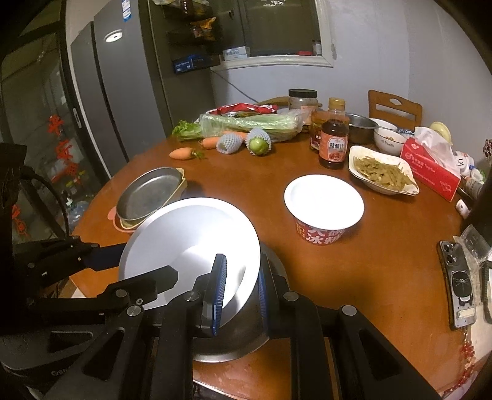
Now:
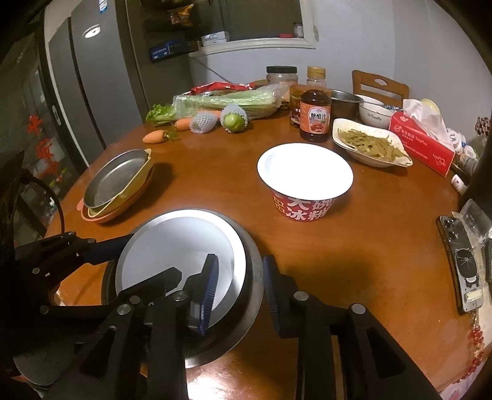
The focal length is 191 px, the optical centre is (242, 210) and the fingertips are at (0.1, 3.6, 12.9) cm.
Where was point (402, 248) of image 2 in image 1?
[403, 269]
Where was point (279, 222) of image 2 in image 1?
[299, 245]
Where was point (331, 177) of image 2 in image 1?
[345, 209]
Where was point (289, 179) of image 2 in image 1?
[309, 207]
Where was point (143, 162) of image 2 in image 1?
[176, 181]
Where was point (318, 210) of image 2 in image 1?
[332, 236]
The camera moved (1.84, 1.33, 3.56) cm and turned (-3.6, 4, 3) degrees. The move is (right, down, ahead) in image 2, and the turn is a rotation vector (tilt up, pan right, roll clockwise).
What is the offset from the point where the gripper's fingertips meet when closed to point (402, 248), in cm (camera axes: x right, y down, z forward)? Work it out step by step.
Same point in image 1: (403, 269)
Lens distortion: too large to triangulate
Estimated depth ≈ 16.4 cm
Right of the camera ≈ 19.1 cm
Down from the camera ≈ 4.5 cm
From the fingertips = (right, down, depth) − fingertips = (19.1, 4.5, 16.4) − (0.1, 3.6, 12.9) = (19.0, 0.9, 3.5) cm
Would closing now pinch that exact spot? no
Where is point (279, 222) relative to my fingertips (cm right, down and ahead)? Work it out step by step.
Same point in image 1: (299, 245)
Lens distortion: small
Without the rotation = (299, 245) rotated by (3.6, -4, -3) degrees = (286, 230)
Shift in y = 230 − 222 = 8 px, too small to triangulate
Estimated depth ≈ 21.7 cm
Right of the camera = (x − centre x) × depth / focal length = (279 − 242) × 21.7 / 191 = 4.2 cm
Down from the camera = (y − centre y) × depth / focal length = (222 − 210) × 21.7 / 191 = 1.4 cm
From the fingertips = (right, down, depth) − fingertips = (4.2, 1.4, 21.7) − (0.1, 3.6, 12.9) = (4.1, -2.2, 8.8) cm
Would closing now pinch that exact spot? no
